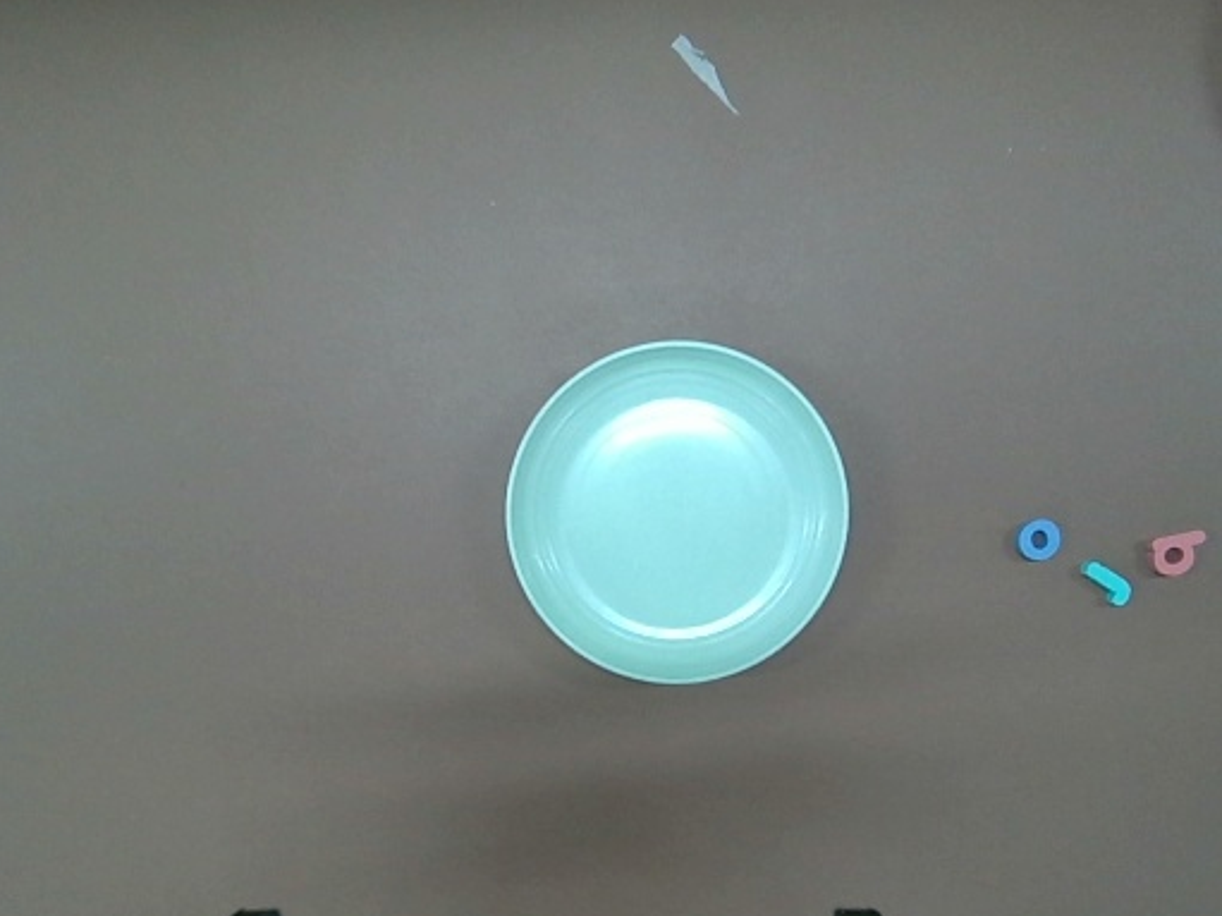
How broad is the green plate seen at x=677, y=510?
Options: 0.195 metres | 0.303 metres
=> 0.195 metres
